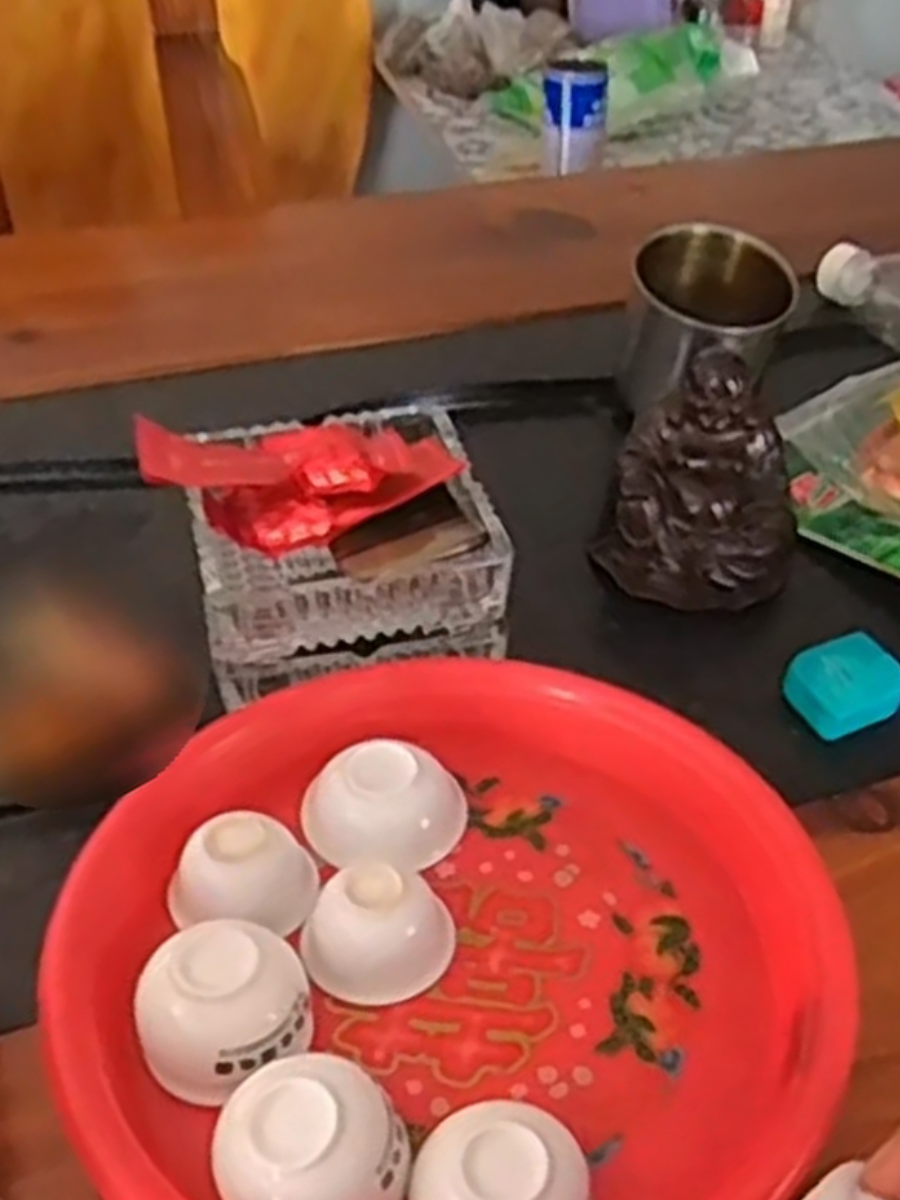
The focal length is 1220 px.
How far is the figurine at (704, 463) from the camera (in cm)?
57.0
